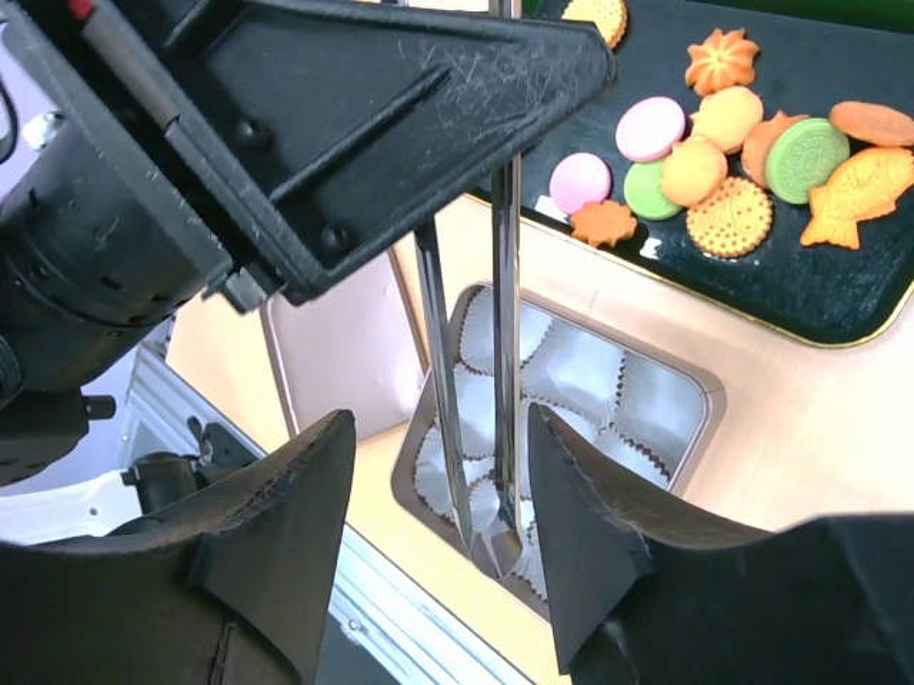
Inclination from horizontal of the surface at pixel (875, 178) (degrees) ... 20 deg
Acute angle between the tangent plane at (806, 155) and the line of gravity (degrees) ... 48 deg
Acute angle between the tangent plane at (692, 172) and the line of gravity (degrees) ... 72 deg
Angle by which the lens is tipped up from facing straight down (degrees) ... 35 deg
